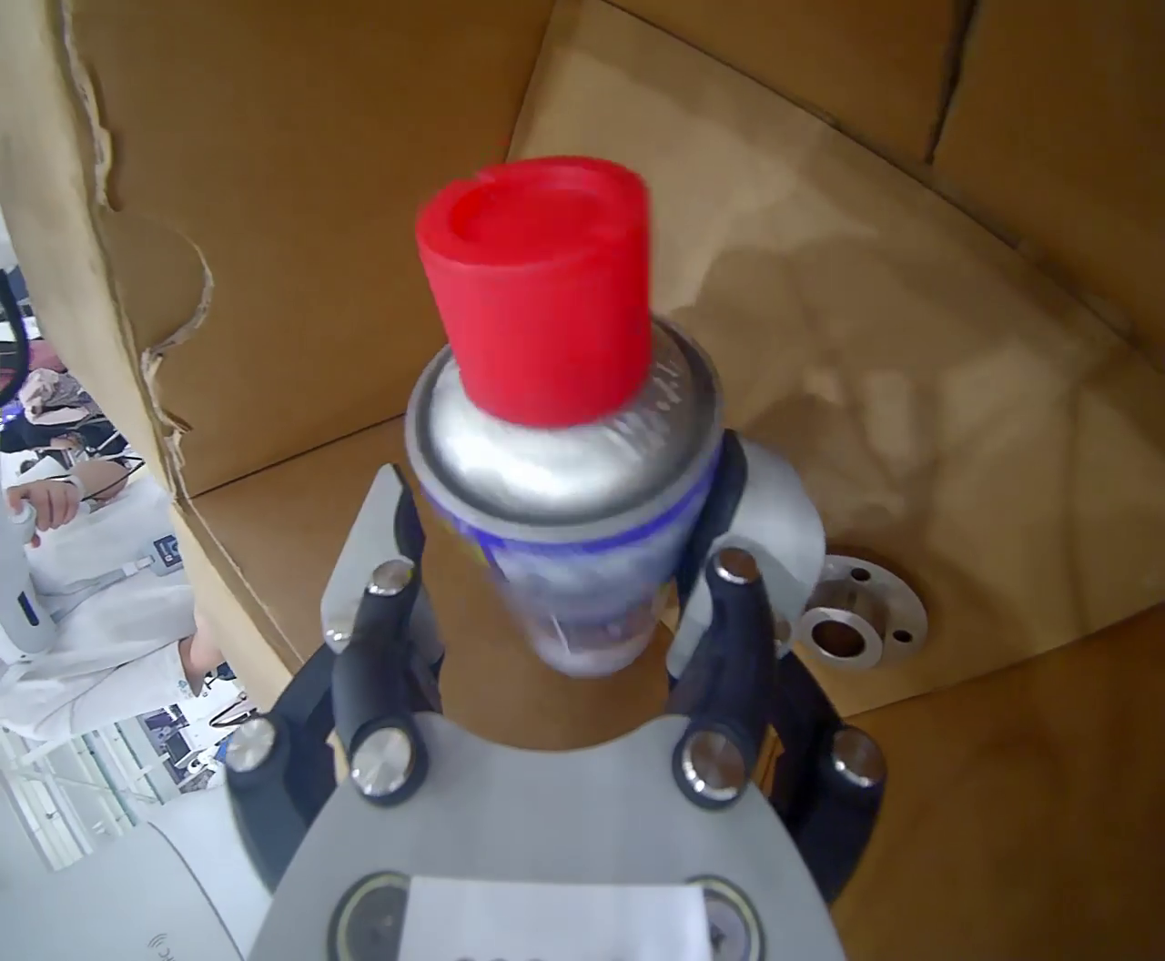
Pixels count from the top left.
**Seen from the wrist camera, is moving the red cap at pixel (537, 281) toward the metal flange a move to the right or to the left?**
Right.

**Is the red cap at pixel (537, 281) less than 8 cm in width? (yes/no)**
Yes.

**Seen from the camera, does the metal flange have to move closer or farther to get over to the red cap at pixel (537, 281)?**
Closer.

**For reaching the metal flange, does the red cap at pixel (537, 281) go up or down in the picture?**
Down.

